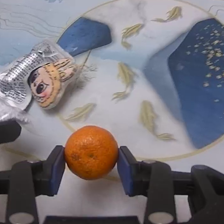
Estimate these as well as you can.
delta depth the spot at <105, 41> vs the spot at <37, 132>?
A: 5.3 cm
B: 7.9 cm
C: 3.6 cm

A

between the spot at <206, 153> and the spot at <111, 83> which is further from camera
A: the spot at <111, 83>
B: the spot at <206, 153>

A

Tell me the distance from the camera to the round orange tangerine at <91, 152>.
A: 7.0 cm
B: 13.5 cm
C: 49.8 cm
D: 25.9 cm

B

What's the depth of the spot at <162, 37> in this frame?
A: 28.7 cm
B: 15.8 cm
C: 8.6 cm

A

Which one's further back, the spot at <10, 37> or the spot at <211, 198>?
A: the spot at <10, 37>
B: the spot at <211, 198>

A

